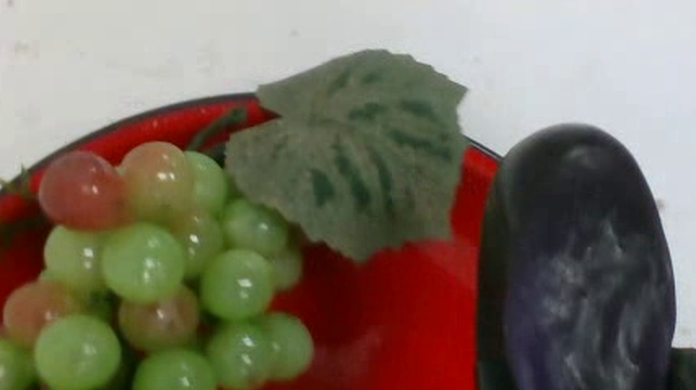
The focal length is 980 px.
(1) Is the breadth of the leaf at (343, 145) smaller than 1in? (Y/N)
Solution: N
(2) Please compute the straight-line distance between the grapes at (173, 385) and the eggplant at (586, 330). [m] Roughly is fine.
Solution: 0.12m
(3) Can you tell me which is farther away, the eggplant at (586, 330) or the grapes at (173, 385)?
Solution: The grapes
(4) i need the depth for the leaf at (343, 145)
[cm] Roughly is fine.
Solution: 30cm
